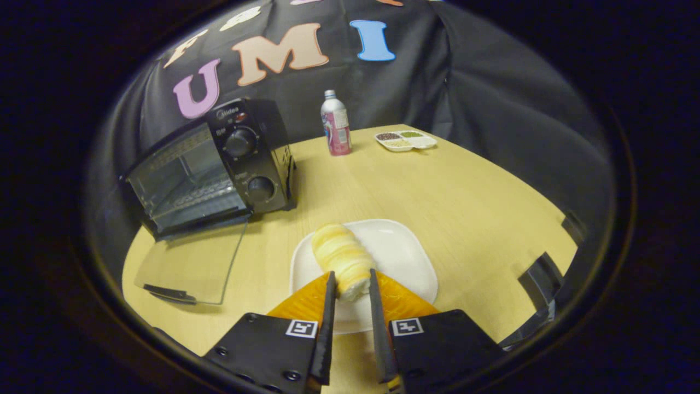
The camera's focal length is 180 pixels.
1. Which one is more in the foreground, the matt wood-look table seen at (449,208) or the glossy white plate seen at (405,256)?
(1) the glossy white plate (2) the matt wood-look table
1
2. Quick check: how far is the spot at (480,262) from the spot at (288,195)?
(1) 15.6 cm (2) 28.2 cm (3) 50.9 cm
2
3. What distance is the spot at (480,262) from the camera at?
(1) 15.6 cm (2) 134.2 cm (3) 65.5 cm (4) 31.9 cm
1
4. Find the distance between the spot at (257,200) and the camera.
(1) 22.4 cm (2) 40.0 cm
1
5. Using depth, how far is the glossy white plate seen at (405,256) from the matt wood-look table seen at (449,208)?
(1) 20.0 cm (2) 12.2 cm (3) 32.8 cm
2
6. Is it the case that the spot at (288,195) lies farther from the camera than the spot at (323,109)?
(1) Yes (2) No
2
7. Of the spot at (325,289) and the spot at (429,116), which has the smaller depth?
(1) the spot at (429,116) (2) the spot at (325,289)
2
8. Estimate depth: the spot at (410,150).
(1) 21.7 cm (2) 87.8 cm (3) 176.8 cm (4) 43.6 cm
4
